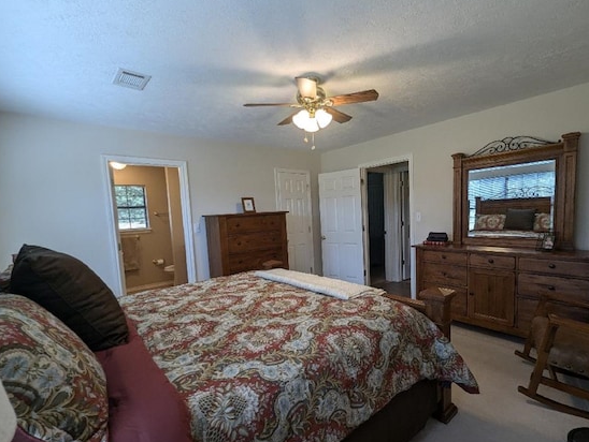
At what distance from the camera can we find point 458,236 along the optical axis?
3.51 metres

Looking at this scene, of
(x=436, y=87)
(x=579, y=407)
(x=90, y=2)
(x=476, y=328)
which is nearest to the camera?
(x=90, y=2)

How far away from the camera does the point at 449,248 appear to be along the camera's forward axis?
3.21 meters

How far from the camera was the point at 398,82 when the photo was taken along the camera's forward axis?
251 centimetres

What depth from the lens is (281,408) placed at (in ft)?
3.48

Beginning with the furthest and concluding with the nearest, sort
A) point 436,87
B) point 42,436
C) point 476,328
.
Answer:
point 476,328 > point 436,87 > point 42,436

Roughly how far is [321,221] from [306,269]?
35.0 inches

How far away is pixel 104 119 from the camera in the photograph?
3238mm

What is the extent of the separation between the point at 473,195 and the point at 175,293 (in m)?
3.31

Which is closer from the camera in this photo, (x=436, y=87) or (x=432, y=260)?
(x=436, y=87)

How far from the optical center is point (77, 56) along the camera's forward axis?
6.60ft

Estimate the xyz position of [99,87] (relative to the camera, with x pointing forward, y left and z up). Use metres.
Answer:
(2.47, 1.52, 1.04)

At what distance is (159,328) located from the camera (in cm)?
161

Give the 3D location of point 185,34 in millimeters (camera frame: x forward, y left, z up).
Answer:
(1811, 626, 1072)

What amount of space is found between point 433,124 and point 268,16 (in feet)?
9.35

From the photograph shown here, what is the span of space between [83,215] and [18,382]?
313cm

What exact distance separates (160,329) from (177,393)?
69cm

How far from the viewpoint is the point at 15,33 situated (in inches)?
69.5

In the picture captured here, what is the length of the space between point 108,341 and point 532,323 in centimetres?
291

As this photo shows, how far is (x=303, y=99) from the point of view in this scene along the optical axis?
7.69ft

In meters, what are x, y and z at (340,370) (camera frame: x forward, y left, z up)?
(1.27, -0.20, -0.65)

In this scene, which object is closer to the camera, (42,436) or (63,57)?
(42,436)
